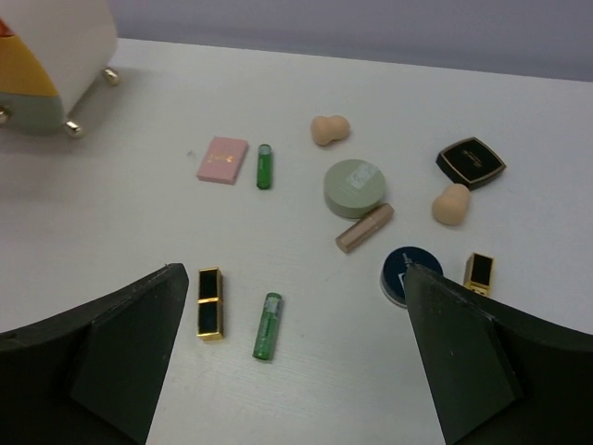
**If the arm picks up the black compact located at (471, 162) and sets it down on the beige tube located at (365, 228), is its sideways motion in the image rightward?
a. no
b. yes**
a

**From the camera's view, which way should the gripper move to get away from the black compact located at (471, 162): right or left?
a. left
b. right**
a

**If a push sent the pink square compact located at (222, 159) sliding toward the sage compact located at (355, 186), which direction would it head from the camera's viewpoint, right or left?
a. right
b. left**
a

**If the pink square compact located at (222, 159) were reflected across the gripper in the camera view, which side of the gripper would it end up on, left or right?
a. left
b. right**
b

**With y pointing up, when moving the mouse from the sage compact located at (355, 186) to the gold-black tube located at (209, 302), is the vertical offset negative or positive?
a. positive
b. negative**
b

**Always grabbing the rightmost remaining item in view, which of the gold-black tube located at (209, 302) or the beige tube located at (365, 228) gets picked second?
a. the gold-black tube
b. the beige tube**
a

